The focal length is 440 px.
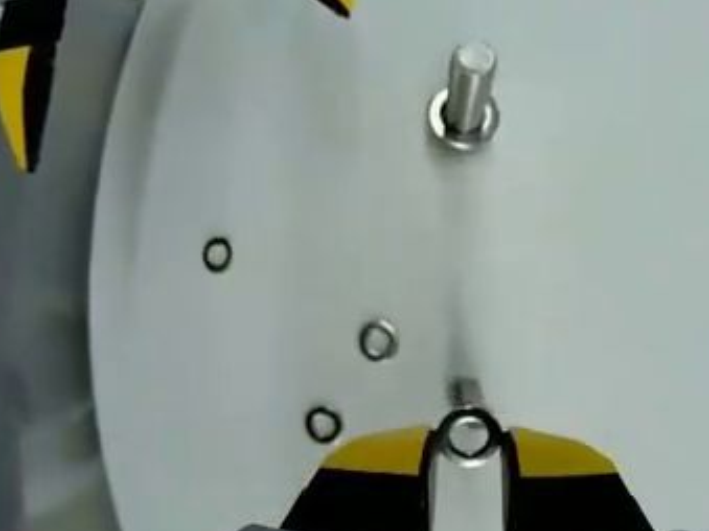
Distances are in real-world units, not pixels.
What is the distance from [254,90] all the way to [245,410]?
0.581 feet

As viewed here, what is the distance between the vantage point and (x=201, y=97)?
0.25m

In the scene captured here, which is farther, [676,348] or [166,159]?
[166,159]

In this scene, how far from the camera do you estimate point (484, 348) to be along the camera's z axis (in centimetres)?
20.2

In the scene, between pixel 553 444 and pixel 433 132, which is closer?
pixel 553 444

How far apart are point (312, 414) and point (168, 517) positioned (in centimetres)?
12.0

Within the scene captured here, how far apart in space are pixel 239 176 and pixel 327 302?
0.279ft

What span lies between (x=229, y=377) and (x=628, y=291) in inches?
8.27

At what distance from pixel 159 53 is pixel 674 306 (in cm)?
36.0

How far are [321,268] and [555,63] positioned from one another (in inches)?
6.94

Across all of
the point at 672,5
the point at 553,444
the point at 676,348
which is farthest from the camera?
the point at 672,5

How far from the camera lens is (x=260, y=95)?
244 mm

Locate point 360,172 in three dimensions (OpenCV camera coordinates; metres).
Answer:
(0.003, -0.048, 0.226)

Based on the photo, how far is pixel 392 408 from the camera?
0.672 feet

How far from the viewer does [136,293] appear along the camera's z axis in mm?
238

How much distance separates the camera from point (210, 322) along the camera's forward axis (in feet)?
0.74

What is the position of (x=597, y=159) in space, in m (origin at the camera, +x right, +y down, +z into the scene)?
(0.128, -0.057, 0.207)

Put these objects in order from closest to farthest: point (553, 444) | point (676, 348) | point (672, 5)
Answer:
1. point (553, 444)
2. point (676, 348)
3. point (672, 5)

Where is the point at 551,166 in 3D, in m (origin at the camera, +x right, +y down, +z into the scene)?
(0.101, -0.052, 0.210)

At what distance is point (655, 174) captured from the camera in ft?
0.66

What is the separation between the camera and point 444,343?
205mm

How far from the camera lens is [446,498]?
19.3 cm

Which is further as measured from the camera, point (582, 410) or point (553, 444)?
point (582, 410)
